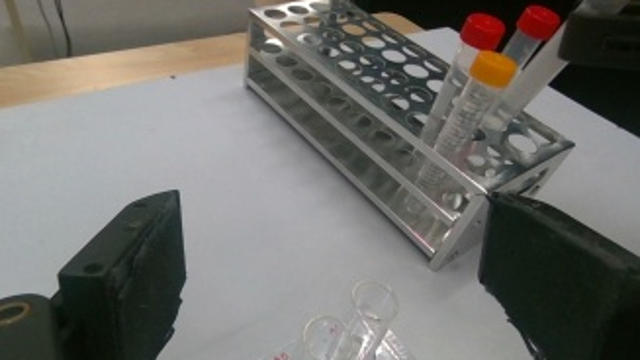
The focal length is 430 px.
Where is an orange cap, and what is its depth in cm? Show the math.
Position in the image: (492, 67)
Endpoints: (474, 59), (511, 78)
Size in the image = sqrt((511 - 474)^2 + (78 - 59)^2) = 42 px
True size ≈ 2.0 cm
Distance from the camera = focal length * true size / size in the image = 430 * 2.0 / 42 = 20.5 cm
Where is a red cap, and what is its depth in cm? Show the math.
Position in the image: (484, 30)
Endpoints: (464, 24), (500, 39)
Size in the image = sqrt((500 - 464)^2 + (39 - 24)^2) = 39 px
True size ≈ 2.1 cm
Distance from the camera = focal length * true size / size in the image = 430 * 2.1 / 39 = 23.2 cm
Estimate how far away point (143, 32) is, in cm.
196.2
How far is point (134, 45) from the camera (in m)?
1.860
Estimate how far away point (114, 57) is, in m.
0.443
